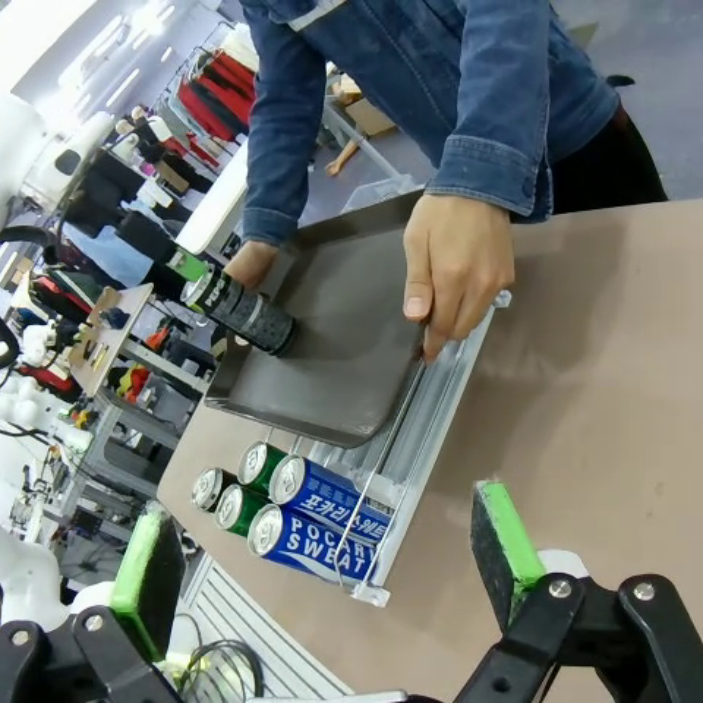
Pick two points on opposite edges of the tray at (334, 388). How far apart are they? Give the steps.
Actual size ≈ 30.5 cm
Edges: (281, 428), (420, 193)
Size in pixels = √((420 − 281)² + (428 − 193)²) = 273 px
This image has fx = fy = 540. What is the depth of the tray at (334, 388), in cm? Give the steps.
Depth = focal length × actual size / size in pixels = 540 × 30.5 / 273 = 60.3 cm
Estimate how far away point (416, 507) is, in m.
0.550
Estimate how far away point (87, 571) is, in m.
2.880
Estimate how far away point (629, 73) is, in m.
2.006
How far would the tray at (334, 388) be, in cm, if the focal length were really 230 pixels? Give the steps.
Depth = focal length × actual size / size in pixels = 230 × 30.5 / 273 = 25.7 cm
